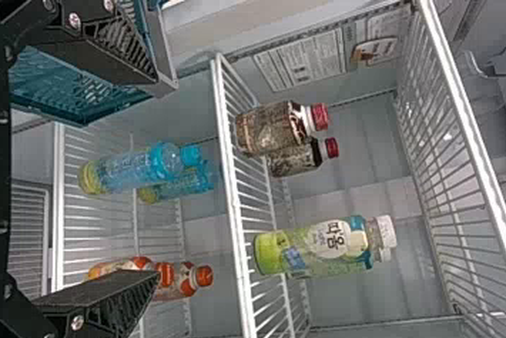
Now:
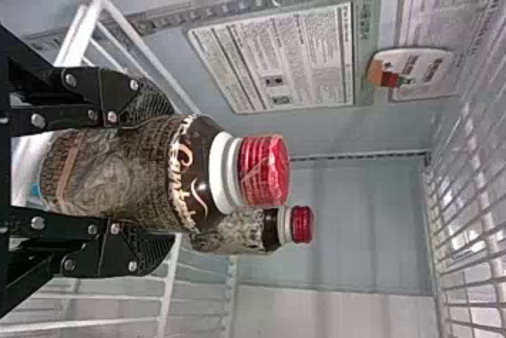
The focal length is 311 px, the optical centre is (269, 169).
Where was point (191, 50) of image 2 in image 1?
[254, 64]
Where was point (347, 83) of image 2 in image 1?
[341, 62]
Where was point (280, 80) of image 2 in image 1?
[303, 68]
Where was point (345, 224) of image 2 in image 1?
[351, 146]
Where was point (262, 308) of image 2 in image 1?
[312, 208]
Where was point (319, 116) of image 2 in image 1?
[326, 82]
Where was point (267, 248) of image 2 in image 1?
[316, 164]
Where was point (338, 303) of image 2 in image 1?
[357, 193]
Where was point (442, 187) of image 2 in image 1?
[406, 109]
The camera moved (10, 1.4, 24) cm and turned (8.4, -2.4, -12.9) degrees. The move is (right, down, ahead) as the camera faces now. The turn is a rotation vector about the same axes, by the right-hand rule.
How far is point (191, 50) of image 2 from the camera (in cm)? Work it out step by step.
In image 1: (254, 64)
Lens distortion: small
Corrected for the turn = (254, 64) rotated by (-8.4, 2.4, 12.9) degrees = (285, 113)
Parallax in x = 285 - 191 = 94 px
Pixels from centre = 285 - 269 = 16 px
Depth = (focal length * move right - pixels from centre * move ahead) / parallax = (311 * 10 - 16 * 24) / 94 = (3110 - 384) / 94 = 2726 / 94 = 29.0 cm
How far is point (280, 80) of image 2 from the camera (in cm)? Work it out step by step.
In image 1: (303, 68)
Lens distortion: small
Corrected for the turn = (303, 68) rotated by (-8.4, 2.4, 12.9) degrees = (331, 127)
Parallax in x = 331 - 280 = 51 px
Pixels from centre = 331 - 269 = 62 px
Depth = (focal length * move right - pixels from centre * move ahead) / parallax = (311 * 10 - 62 * 24) / 51 = (3110 - 1488) / 51 = 1622 / 51 = 31.8 cm
